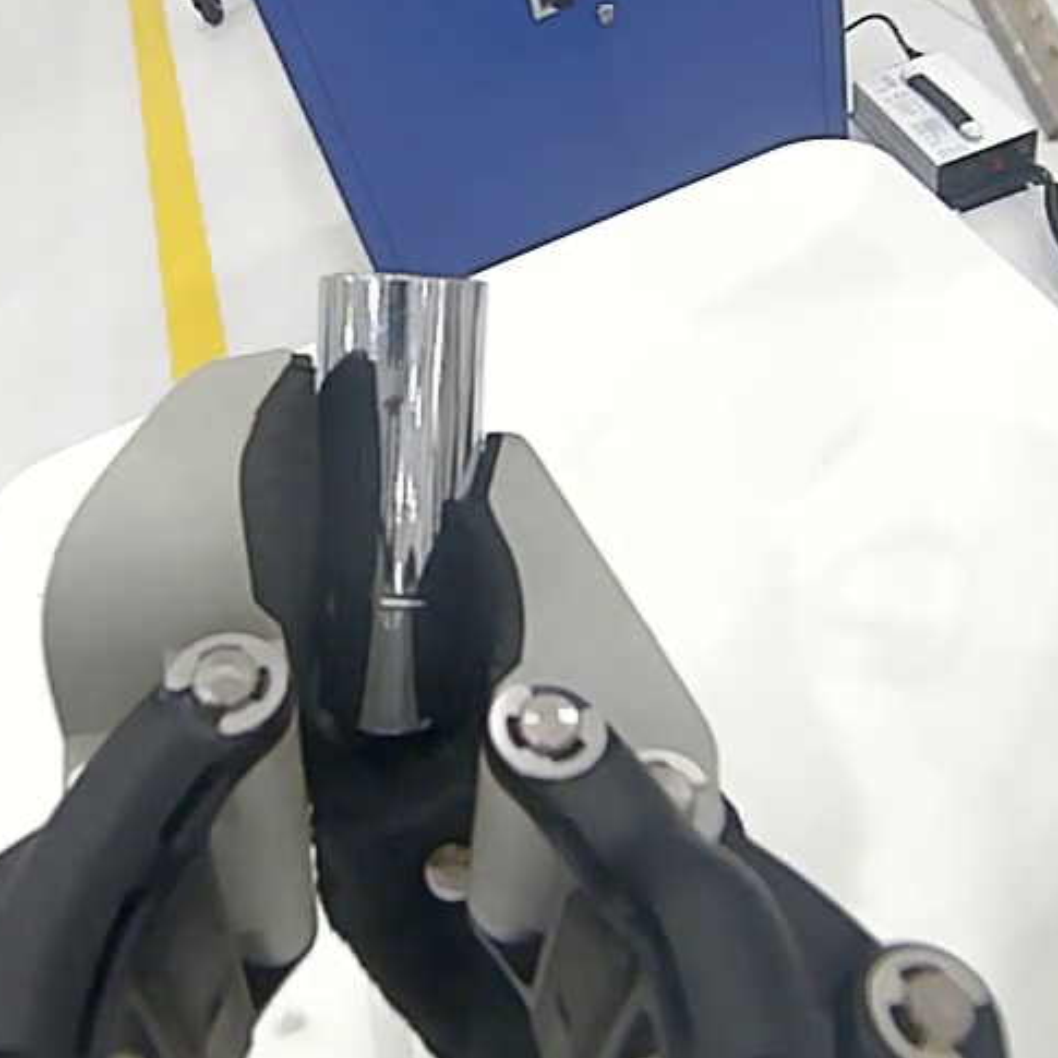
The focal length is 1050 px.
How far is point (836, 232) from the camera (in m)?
0.57
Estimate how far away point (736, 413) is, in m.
0.52
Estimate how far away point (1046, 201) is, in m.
1.31
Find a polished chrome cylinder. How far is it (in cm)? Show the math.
Position in the image: (422, 330)
Opposite edges: (395, 732), (402, 276)
Span in the image = √((402 − 395)² + (732 − 276)²) = 456 px
Physical span ≈ 5.0 cm
Distance from the camera = focal length × physical span / span in the image = 1050 × 5.0 / 456 = 11.5 cm
